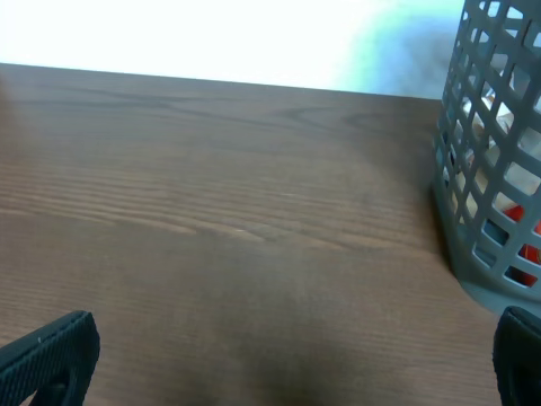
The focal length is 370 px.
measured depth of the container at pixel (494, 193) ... 23.0 centimeters
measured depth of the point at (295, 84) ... 60.2 centimeters
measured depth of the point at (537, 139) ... 19.7 centimeters
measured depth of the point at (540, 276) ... 23.3 centimeters
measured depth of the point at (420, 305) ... 28.5 centimeters
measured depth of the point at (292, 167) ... 42.2 centimeters
